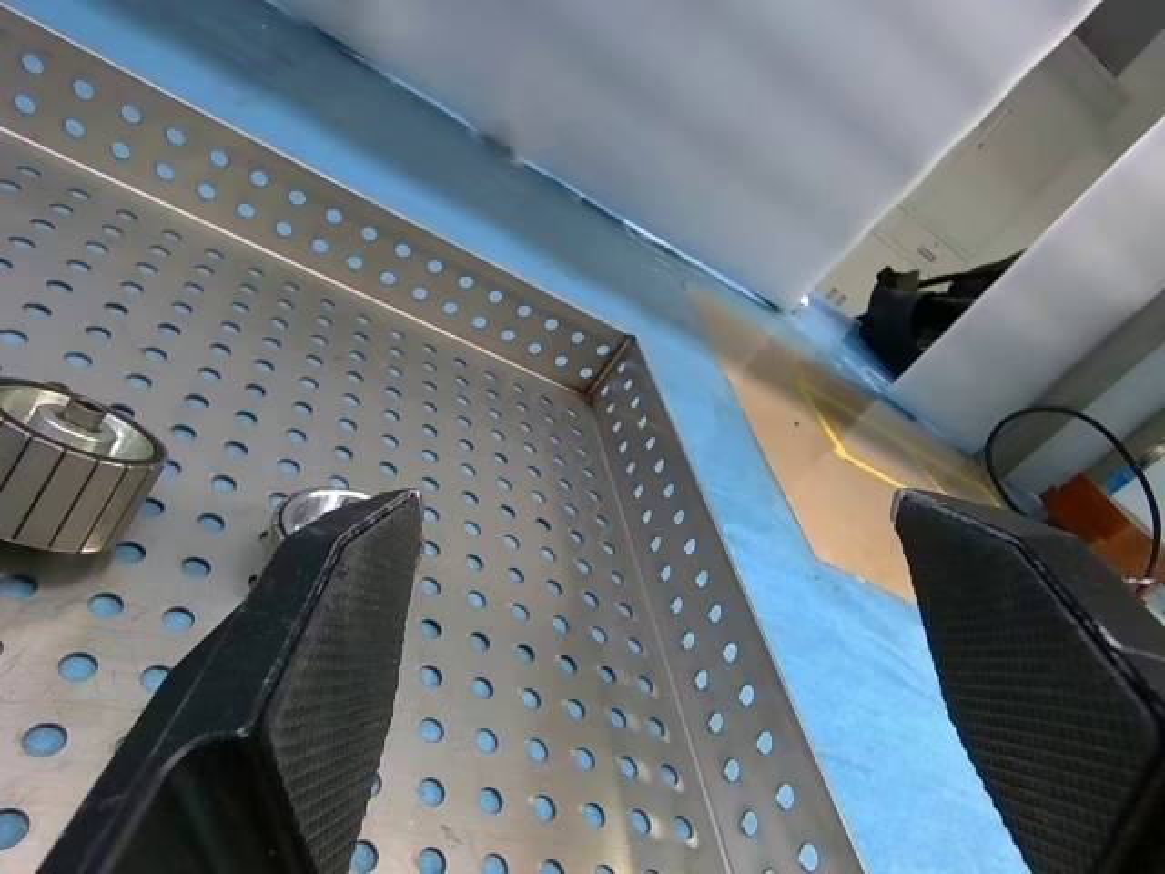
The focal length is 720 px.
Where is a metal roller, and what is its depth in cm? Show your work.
Pixel: (79, 465)
Endpoints: (82, 397), (82, 552)
Size in the image = 552 − 397 = 155 px
Physical size ≈ 3.2 cm
Depth = focal length × physical size ÷ size in the image = 720 × 3.2 ÷ 155 = 14.9 cm
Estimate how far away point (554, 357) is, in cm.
33.1
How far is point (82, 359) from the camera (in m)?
0.187
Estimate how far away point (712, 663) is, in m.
0.221
